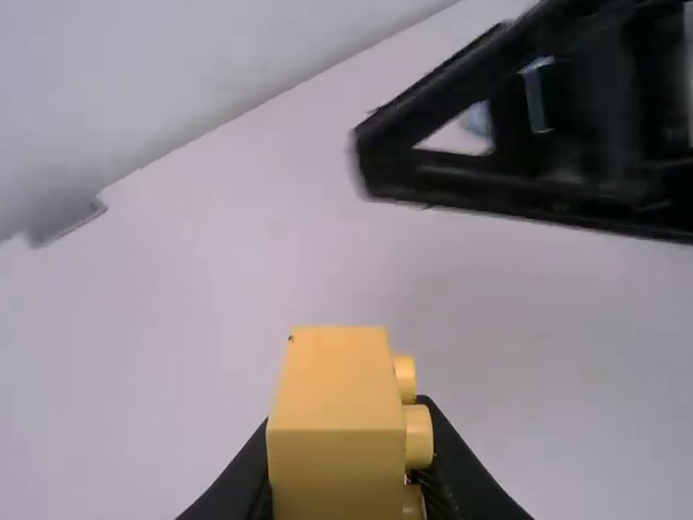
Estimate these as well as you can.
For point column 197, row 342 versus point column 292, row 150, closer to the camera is point column 197, row 342.
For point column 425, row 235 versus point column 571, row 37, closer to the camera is point column 571, row 37.
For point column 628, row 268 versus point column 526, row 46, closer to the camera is point column 526, row 46.
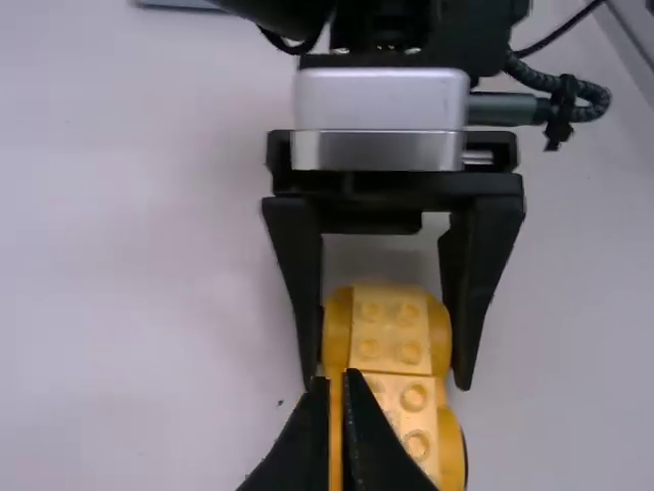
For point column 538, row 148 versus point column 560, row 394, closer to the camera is point column 560, row 394.
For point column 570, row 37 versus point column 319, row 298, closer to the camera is point column 319, row 298.
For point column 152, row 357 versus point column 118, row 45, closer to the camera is point column 152, row 357.
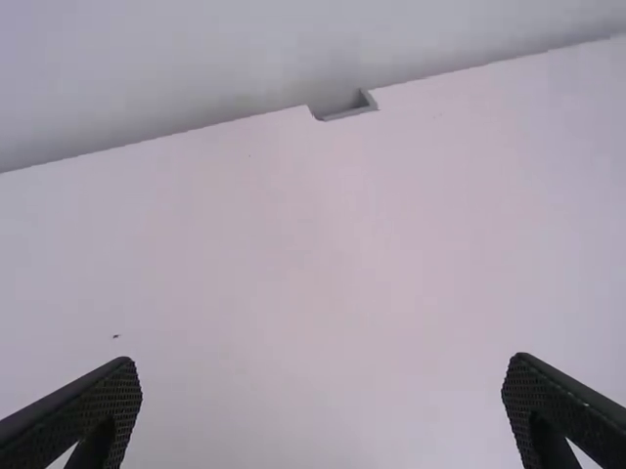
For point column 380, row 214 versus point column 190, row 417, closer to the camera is point column 190, row 417.
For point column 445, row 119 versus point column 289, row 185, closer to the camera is point column 289, row 185.
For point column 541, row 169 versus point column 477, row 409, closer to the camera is point column 477, row 409.
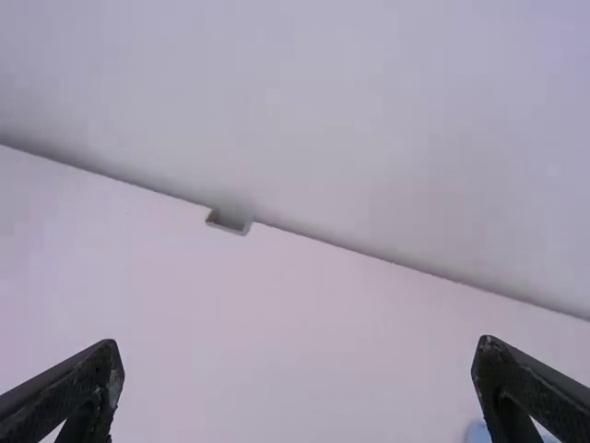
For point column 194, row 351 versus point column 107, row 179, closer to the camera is point column 194, row 351.
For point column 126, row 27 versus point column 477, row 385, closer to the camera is point column 477, row 385.
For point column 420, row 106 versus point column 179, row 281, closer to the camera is point column 420, row 106.
